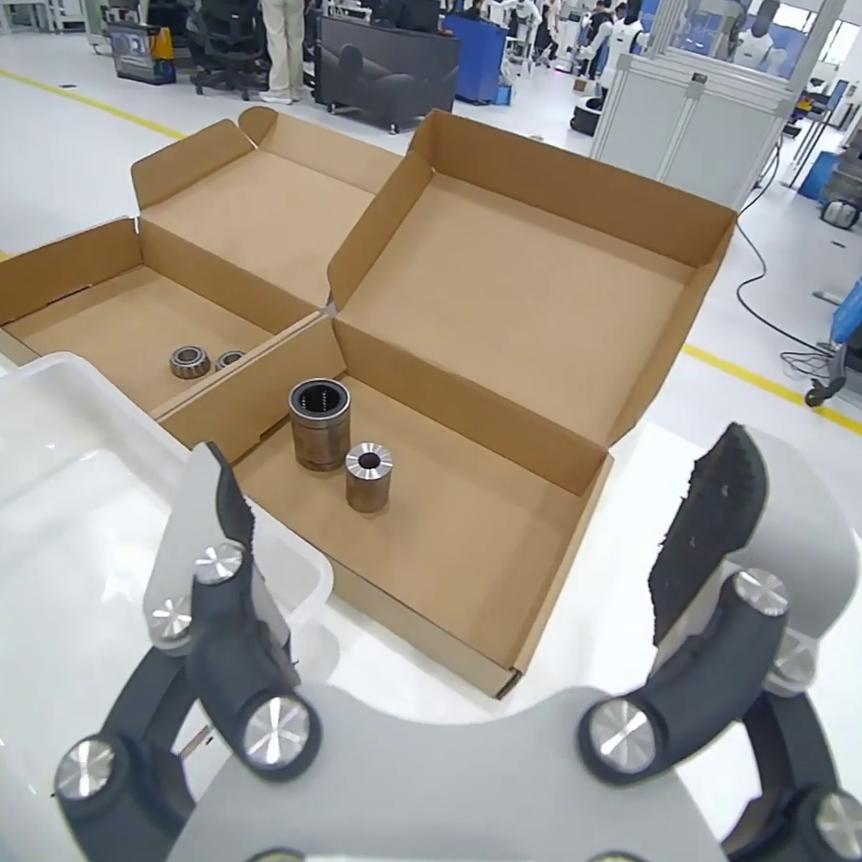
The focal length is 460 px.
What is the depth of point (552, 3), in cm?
497.3
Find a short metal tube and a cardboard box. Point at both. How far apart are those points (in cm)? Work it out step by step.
Short metal tube: pixel (320, 400), depth: about 40.6 cm
Cardboard box: pixel (496, 341), depth: about 44.5 cm
Difference in the image plane: about 16.8 cm
Depth difference = 44.5 - 40.6 = 3.9 cm
Straight-line distance = sqrt(difference in the image plane^2 + depth difference^2) = sqrt(16.8^2 + 3.9^2) = 17.2 cm
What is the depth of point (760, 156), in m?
2.36
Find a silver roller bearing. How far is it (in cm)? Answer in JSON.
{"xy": [189, 362], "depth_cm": 46.6}
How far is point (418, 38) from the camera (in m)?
3.10
